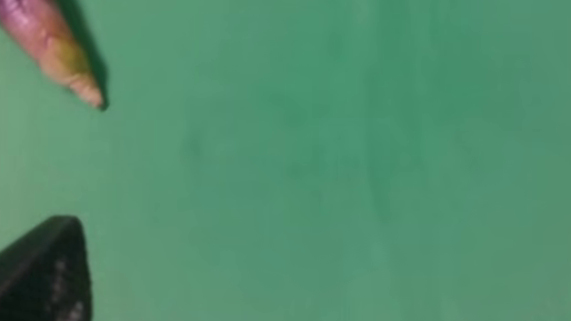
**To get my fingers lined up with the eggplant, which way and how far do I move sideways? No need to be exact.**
From here, 17 cm to the left.

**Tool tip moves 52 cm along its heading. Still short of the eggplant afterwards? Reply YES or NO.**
NO.

